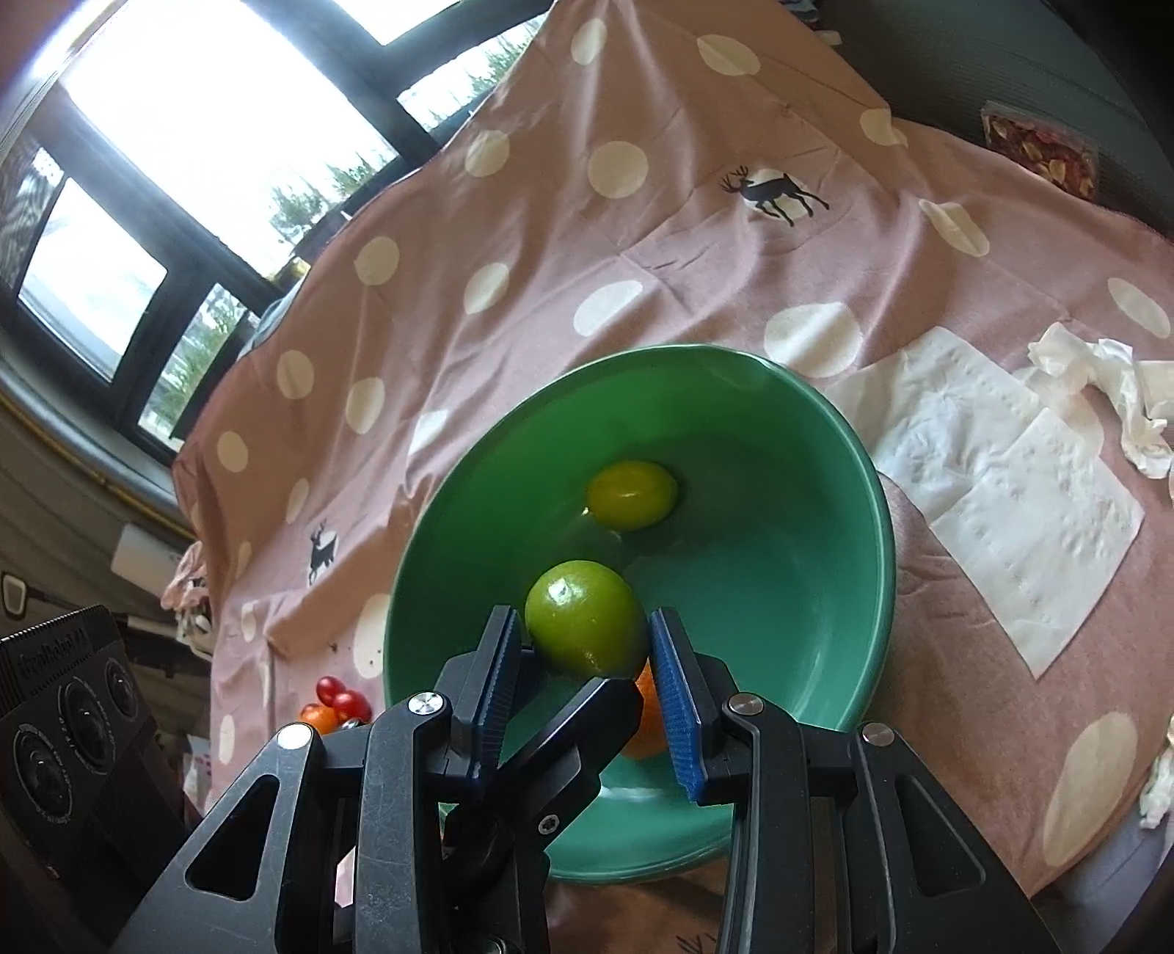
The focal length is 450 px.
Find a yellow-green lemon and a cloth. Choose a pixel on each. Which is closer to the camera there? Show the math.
Yellow-green lemon: at (632, 494), depth ≈ 21.9 cm
Cloth: at (661, 243), depth ≈ 36.4 cm
Compare the depths: 21.9 < 36.4
Answer: yellow-green lemon
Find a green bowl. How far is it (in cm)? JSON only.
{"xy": [866, 470], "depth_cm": 10.8}
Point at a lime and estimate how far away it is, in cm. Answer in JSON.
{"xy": [585, 628], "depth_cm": 11.0}
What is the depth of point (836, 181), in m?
0.28
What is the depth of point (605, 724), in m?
0.09
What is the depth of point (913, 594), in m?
0.14
